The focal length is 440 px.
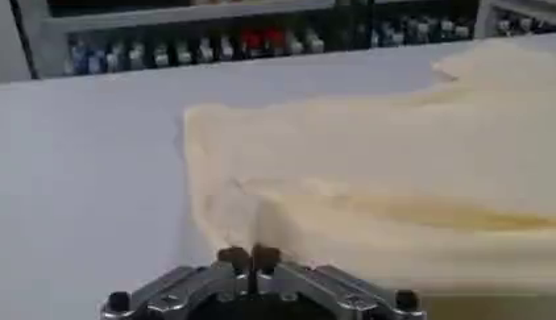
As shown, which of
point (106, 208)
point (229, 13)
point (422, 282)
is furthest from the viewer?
point (229, 13)

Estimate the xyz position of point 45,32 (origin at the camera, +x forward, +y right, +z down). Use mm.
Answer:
(1207, -693, -381)

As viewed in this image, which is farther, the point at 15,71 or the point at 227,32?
the point at 15,71

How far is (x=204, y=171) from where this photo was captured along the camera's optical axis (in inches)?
14.04

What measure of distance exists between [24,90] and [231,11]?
850mm

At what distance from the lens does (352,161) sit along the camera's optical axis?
37.6cm

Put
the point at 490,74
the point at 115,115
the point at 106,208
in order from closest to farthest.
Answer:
the point at 106,208
the point at 115,115
the point at 490,74

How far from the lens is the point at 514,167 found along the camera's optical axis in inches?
14.42

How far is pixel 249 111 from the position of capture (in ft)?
1.50

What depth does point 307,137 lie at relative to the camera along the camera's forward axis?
407 millimetres

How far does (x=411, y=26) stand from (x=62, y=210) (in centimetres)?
139.5

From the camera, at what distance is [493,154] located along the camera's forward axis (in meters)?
0.39

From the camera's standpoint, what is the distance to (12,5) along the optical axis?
107.2cm

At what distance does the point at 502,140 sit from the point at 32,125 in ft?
1.52

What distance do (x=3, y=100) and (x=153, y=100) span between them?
19.8cm

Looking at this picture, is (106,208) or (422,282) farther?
(106,208)

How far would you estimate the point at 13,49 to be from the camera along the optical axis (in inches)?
69.90

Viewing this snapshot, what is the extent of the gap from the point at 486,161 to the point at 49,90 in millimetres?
500

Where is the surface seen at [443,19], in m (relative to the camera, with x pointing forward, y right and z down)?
(1.528, 0.550, -0.476)

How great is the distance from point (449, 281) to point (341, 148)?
168mm

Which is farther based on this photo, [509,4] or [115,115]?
[509,4]

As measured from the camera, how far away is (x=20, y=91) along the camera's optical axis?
52.9cm

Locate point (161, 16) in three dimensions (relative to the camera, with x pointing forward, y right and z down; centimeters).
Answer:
(124.6, -34.7, -42.6)
